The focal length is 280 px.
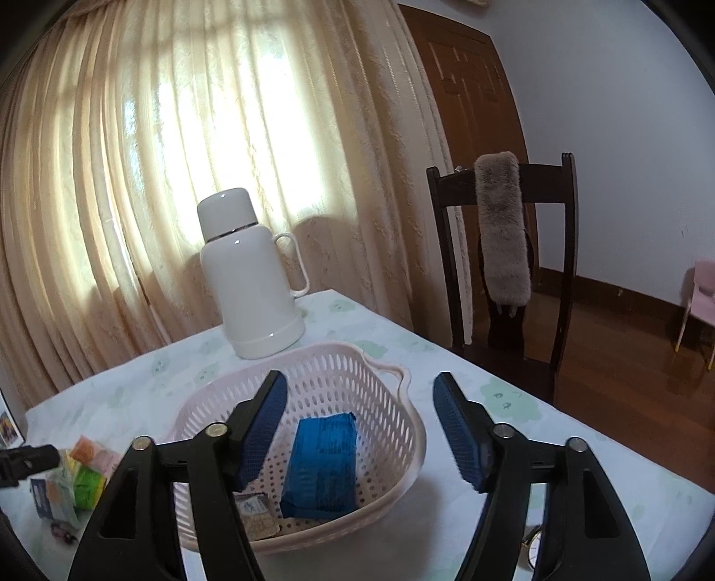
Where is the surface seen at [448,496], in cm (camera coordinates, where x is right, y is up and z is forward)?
(6.0, -12.9, 14.3)

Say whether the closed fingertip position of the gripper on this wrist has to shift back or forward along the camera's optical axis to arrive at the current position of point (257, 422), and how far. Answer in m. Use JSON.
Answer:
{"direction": "back", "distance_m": 0.049}

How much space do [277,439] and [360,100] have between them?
3.692 feet

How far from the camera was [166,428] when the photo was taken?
0.848 feet

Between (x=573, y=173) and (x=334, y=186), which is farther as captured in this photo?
(x=334, y=186)

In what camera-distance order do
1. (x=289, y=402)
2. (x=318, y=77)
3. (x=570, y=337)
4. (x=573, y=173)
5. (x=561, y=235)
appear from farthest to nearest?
(x=561, y=235) → (x=570, y=337) → (x=318, y=77) → (x=573, y=173) → (x=289, y=402)

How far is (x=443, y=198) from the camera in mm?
691

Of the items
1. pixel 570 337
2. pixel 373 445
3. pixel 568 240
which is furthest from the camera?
pixel 570 337

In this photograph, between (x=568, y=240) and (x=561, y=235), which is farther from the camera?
(x=561, y=235)

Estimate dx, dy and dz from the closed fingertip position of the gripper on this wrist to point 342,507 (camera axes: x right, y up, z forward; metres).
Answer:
(-0.011, -0.091, 0.007)

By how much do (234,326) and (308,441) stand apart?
25.1 centimetres

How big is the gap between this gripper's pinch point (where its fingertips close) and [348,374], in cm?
9.7

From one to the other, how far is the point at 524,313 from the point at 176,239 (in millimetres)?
1099

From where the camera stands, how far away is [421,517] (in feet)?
0.44

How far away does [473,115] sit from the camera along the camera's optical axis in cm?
125.9

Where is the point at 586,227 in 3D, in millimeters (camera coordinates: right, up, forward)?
(1569, 520, 1361)

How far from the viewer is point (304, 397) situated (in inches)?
9.13

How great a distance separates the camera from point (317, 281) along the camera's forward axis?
1033 millimetres

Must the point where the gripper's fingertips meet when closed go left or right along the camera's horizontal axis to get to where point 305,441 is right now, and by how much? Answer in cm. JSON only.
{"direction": "left", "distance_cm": 4.1}

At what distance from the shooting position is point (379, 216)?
41.39 inches

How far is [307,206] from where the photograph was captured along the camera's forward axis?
3.186ft

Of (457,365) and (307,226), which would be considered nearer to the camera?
(457,365)

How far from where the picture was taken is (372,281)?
3.678 ft

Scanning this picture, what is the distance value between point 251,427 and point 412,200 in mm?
1126

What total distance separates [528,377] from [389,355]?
0.52m

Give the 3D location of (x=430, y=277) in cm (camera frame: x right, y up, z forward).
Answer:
(31.2, 11.0, 116.2)

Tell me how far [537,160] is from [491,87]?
0.63m
